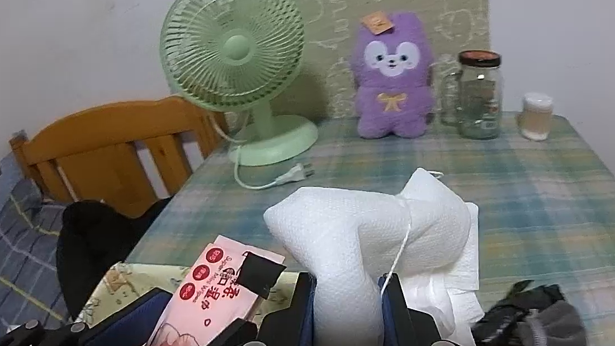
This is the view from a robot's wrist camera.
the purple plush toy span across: 4.9 inches
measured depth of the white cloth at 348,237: 4.2 inches
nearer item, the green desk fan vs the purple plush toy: the green desk fan
